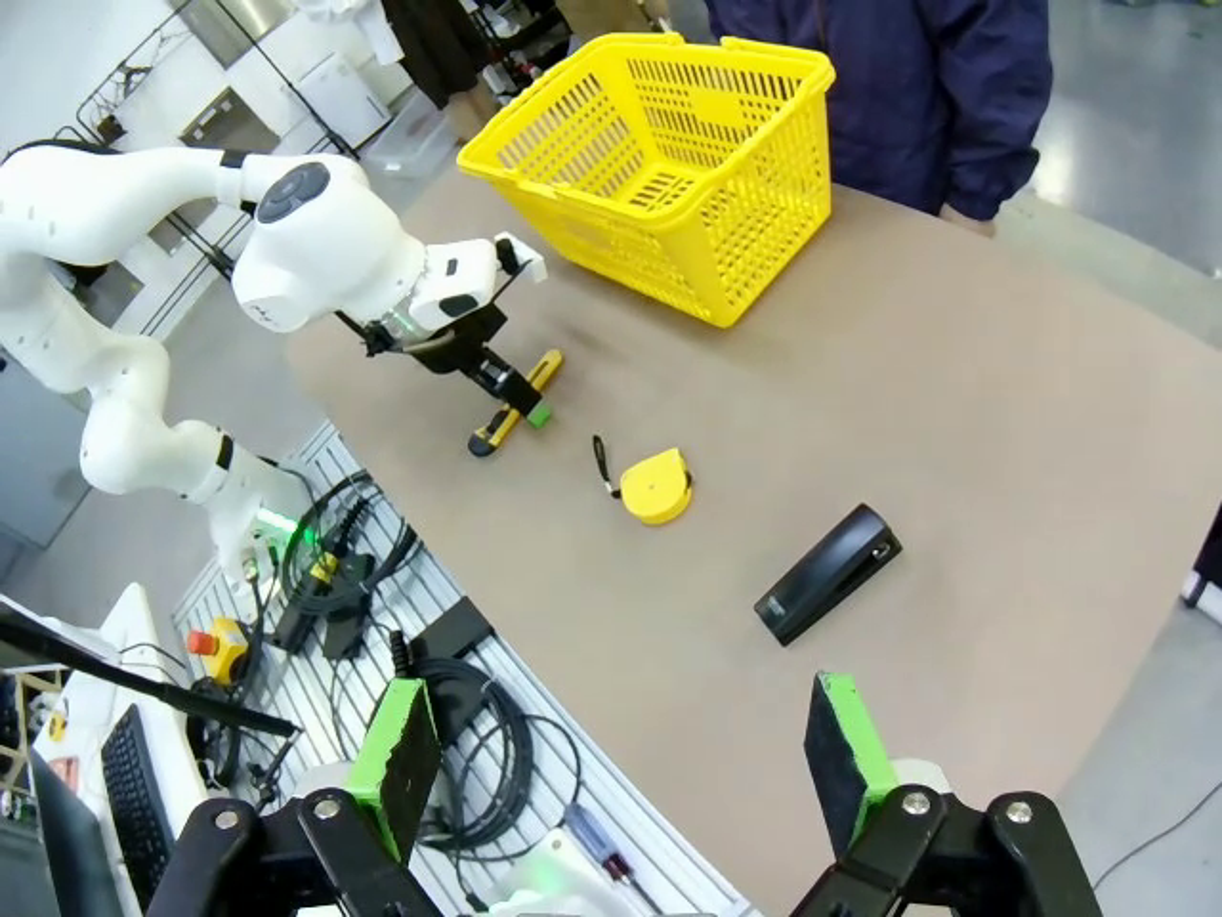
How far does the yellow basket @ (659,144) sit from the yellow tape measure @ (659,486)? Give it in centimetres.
approximately 48.5cm
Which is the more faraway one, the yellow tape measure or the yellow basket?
the yellow basket
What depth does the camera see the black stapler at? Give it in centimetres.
approximately 46.9cm
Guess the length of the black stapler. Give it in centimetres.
approximately 11.2cm
